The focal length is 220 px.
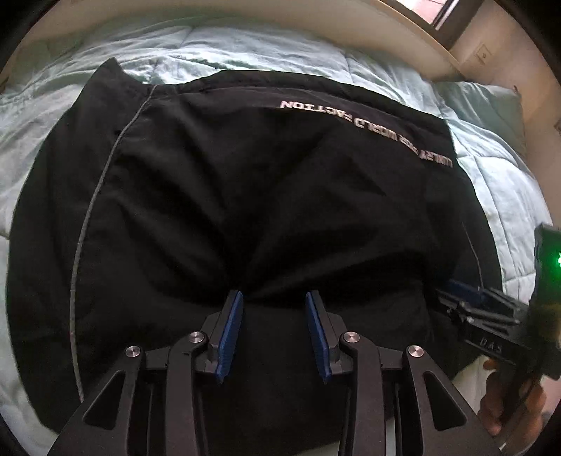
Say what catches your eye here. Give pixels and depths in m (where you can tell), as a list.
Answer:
- window (431, 11)
- cream headboard (403, 31)
- black garment (245, 196): 0.131 m
- pillow (491, 102)
- pale green quilt (491, 168)

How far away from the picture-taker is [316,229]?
0.126 metres

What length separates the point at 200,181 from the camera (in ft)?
0.416

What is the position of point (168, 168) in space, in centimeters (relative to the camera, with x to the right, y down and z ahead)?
(-6.9, -4.4, 12.0)

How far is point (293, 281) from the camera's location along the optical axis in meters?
0.128

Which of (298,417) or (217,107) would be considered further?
(217,107)

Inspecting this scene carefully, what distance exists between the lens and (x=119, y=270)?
10.0 cm

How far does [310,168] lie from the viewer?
132mm

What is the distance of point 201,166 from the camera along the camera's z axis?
0.422ft

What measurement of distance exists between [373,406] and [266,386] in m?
0.071

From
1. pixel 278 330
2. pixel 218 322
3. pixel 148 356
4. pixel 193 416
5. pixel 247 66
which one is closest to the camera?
pixel 193 416

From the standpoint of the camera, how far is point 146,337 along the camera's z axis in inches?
3.73

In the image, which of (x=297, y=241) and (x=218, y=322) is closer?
(x=218, y=322)

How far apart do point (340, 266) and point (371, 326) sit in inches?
1.83

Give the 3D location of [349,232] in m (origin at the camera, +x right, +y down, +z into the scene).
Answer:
(0.044, -0.004, 0.128)

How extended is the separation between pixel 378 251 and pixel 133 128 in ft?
0.644

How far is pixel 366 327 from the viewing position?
0.123 m

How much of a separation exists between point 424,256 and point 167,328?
6.85 inches
